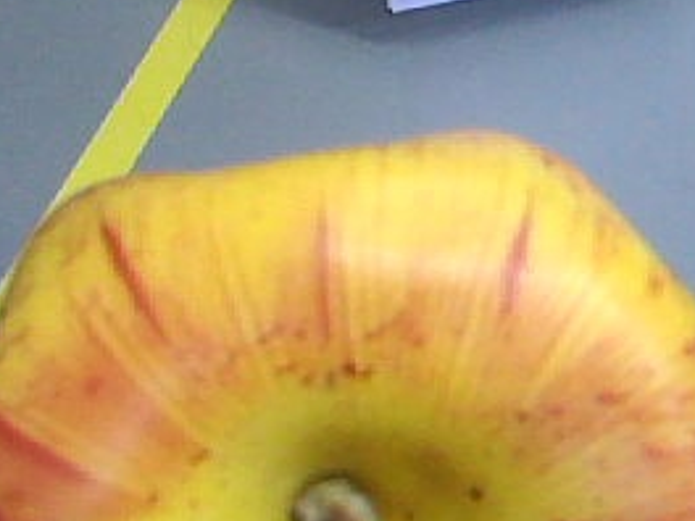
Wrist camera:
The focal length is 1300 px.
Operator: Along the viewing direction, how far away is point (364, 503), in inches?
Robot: 4.0 inches or so.
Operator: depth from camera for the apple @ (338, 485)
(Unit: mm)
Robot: The depth is 101 millimeters.
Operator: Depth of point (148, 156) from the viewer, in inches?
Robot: Close to 51.7 inches.
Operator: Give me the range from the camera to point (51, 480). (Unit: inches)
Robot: That's 3.8 inches.
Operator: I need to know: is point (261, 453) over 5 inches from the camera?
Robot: no
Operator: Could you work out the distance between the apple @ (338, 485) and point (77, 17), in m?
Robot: Looks like 1.365 meters.
